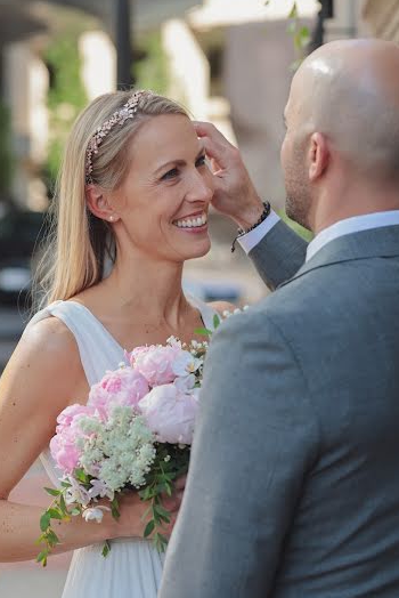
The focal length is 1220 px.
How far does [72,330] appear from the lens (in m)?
2.75

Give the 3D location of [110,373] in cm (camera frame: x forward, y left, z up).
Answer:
(237, 17, -15)

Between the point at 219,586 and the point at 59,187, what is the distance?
66.2 inches

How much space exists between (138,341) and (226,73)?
37.9ft

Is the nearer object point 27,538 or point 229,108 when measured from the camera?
point 27,538

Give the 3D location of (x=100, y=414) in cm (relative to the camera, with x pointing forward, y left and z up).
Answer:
(235, 19, -22)

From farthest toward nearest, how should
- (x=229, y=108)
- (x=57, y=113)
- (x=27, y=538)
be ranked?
(x=57, y=113)
(x=229, y=108)
(x=27, y=538)

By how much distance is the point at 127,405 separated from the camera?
2.30 meters

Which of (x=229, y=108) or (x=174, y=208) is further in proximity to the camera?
(x=229, y=108)

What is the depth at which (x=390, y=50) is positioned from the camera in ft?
5.94

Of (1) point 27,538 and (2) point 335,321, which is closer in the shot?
(2) point 335,321

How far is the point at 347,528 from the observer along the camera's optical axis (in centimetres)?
173

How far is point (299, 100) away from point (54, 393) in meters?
1.08

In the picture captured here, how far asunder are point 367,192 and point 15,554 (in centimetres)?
133

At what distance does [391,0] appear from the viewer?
4.54m

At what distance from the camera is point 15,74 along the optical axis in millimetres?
43596

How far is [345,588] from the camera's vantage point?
1.75 m

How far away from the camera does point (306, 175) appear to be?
1853 millimetres

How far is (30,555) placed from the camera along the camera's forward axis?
8.85 ft

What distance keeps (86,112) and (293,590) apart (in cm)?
159

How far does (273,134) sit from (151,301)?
10.5 metres

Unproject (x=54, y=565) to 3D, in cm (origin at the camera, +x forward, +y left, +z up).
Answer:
(682, 82, -149)

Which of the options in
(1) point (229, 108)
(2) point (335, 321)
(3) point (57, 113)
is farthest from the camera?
(3) point (57, 113)
